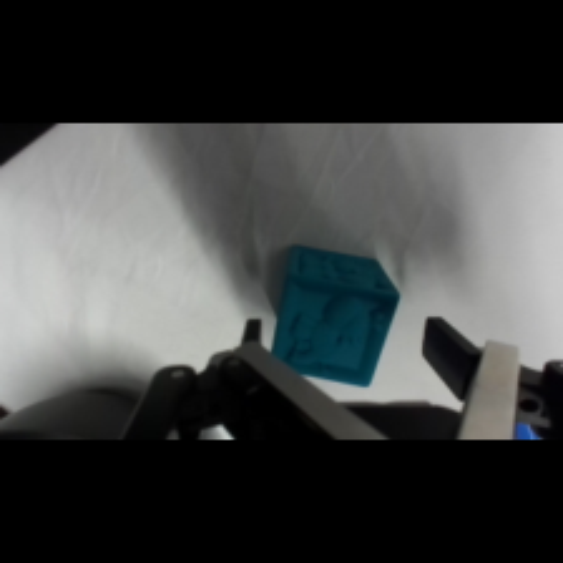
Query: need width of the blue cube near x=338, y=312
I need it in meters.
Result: around 0.051 m
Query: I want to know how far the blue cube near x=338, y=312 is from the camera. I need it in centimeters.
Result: around 14.5 cm
